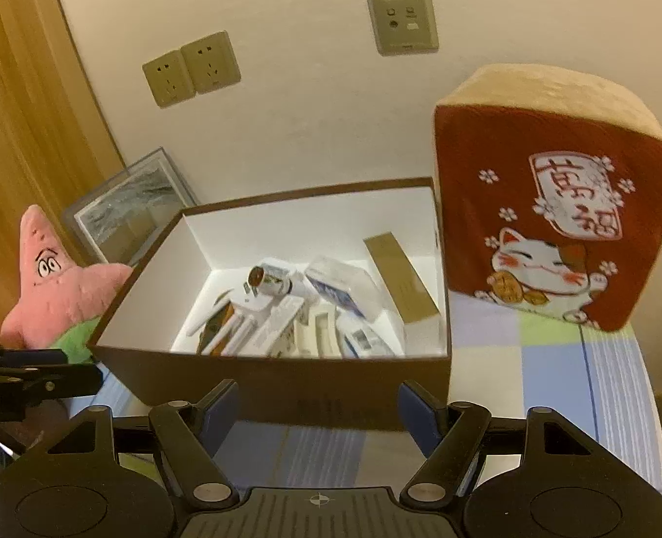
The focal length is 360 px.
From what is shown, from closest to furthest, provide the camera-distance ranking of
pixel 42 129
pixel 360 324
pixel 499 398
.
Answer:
1. pixel 499 398
2. pixel 360 324
3. pixel 42 129

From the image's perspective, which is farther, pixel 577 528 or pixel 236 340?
pixel 236 340

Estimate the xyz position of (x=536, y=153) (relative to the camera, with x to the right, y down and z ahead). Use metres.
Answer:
(0.173, -0.101, 0.264)

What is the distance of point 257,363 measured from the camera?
0.252 metres

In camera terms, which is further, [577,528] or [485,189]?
[485,189]

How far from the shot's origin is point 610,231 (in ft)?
0.839

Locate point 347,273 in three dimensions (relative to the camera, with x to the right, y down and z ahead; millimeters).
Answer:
(17, 4, 389)

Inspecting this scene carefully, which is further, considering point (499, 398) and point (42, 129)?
point (42, 129)

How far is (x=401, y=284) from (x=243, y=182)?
0.390 meters

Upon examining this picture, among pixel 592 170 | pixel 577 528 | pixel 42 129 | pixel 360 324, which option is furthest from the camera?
pixel 42 129

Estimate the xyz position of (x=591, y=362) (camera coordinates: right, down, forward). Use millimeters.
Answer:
(271, 90, 298)

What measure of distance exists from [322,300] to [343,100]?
11.78 inches

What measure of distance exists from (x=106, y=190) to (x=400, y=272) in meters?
0.504

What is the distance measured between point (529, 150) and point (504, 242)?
0.102 meters

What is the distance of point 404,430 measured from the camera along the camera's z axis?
0.983 feet

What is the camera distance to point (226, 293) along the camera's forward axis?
0.476 meters

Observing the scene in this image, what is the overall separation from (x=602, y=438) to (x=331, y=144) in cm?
53.1

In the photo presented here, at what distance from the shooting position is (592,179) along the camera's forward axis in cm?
24.6

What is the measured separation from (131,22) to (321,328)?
0.585 m

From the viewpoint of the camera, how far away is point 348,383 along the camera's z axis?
252 millimetres

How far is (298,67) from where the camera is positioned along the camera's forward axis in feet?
1.578

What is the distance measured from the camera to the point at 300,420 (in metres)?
0.315

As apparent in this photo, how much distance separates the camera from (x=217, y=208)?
0.471 metres
